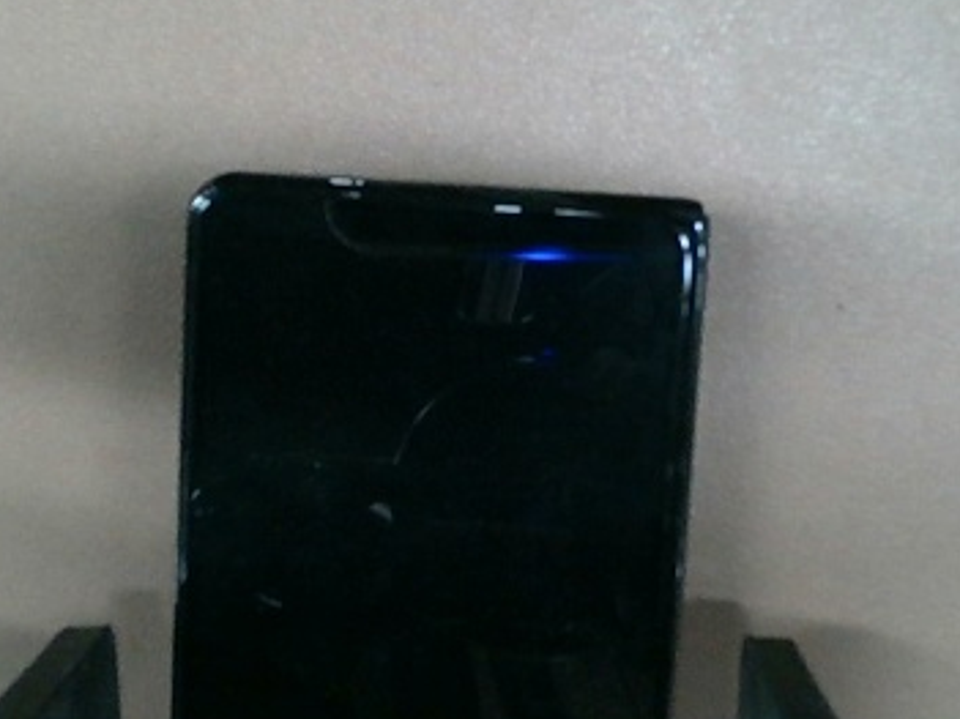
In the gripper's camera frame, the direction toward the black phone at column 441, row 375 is up.
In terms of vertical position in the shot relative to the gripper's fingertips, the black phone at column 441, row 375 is further up.
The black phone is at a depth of 5.4 in.
